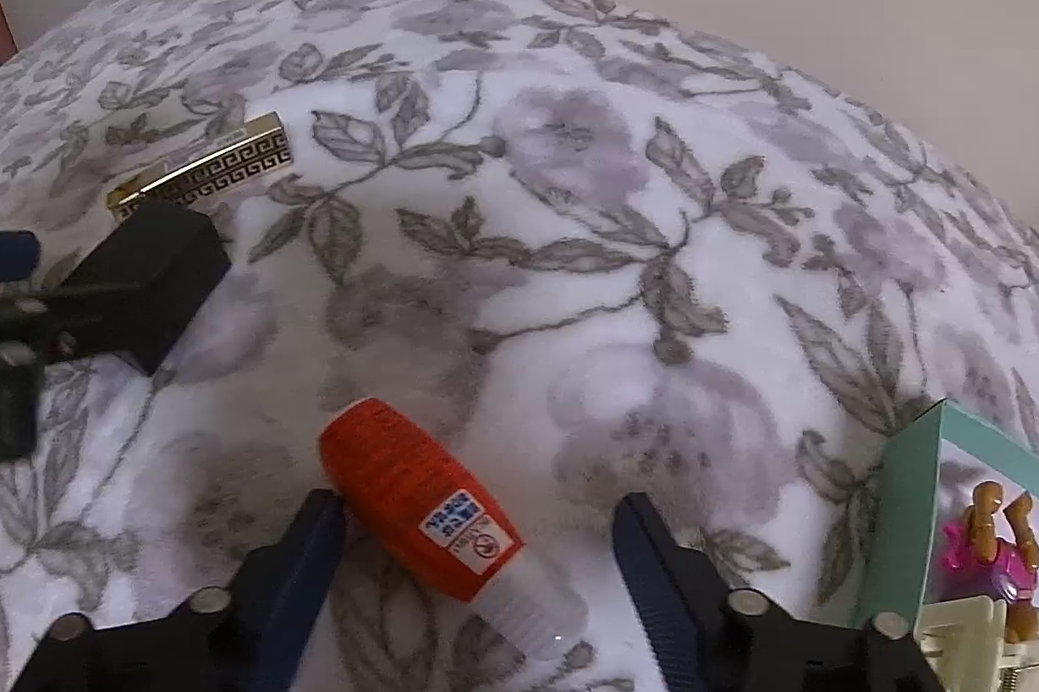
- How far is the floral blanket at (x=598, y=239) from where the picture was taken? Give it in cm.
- approx. 17.5 centimeters
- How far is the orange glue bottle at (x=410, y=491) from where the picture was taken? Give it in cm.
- approx. 11.2 centimeters
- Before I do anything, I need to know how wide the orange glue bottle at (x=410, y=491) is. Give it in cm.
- approx. 2.5 centimeters
